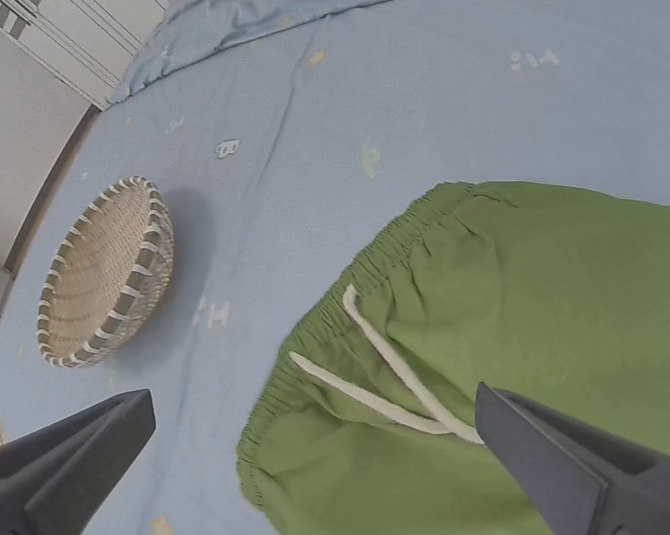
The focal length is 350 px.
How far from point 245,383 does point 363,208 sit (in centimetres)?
19.7

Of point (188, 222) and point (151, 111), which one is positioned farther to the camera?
point (151, 111)

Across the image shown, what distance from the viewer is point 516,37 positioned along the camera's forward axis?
31.0 cm

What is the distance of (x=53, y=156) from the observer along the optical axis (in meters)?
2.31

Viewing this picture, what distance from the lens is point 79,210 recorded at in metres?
0.68

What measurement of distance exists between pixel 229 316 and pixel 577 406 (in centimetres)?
30.3

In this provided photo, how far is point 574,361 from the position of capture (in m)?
0.14

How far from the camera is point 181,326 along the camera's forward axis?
14.78 inches

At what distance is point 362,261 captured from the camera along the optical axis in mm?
242

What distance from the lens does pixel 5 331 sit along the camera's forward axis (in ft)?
2.23

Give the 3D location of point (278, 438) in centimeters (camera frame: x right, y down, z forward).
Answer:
(-3.6, 11.5, 22.1)

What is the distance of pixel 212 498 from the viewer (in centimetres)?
28.0

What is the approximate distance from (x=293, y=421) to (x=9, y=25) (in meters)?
2.39

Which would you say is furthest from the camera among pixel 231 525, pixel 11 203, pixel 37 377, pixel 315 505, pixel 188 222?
pixel 11 203

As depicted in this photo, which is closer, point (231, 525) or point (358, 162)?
point (231, 525)

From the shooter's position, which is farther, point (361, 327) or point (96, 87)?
point (96, 87)

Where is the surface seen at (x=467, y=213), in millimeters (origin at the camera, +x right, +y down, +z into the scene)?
(92, -36, 231)

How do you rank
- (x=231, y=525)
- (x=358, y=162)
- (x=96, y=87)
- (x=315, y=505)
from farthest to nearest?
(x=96, y=87)
(x=358, y=162)
(x=231, y=525)
(x=315, y=505)

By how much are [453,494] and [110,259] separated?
1.827 ft

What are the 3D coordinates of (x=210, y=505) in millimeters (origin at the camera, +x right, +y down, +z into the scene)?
(-108, 222, 278)

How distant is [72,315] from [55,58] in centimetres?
193.2

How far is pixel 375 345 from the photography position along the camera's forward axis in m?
0.21

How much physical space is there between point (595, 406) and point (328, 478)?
14.9 centimetres
